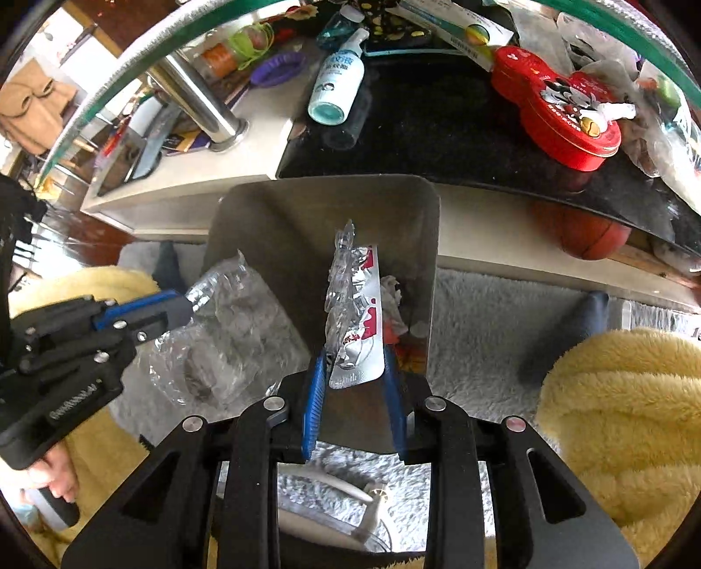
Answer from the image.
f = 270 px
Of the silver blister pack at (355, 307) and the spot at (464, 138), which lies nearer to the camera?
The silver blister pack at (355, 307).
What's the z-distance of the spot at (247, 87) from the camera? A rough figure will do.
27 centimetres.
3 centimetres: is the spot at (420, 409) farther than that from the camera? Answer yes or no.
Yes.
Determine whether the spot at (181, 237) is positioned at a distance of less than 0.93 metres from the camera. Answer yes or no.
Yes.
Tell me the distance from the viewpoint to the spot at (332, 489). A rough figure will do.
35 centimetres.
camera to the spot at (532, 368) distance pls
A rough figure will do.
33 centimetres.
